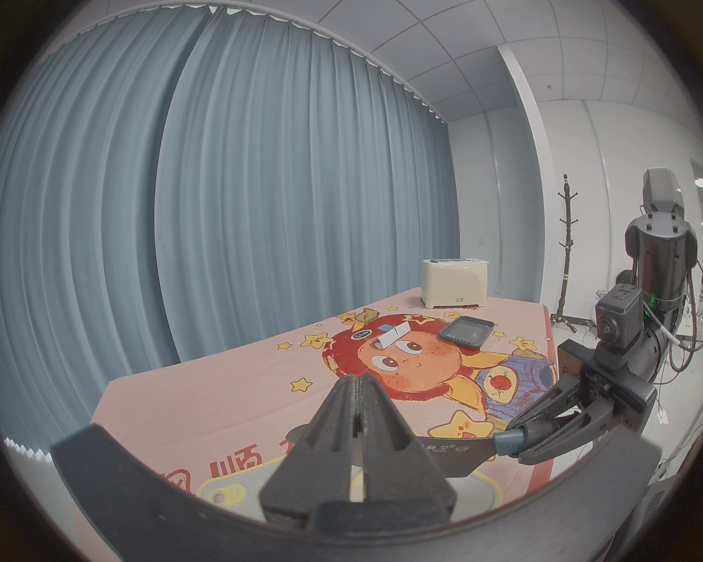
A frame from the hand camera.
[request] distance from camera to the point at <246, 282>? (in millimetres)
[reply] roughly 870 mm
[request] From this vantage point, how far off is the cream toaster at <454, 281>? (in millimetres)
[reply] roughly 587 mm
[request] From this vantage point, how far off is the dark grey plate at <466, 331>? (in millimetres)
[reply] roughly 421 mm
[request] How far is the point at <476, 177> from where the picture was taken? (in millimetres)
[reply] roughly 2209 mm
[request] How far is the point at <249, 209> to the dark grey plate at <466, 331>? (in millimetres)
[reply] roughly 1008 mm
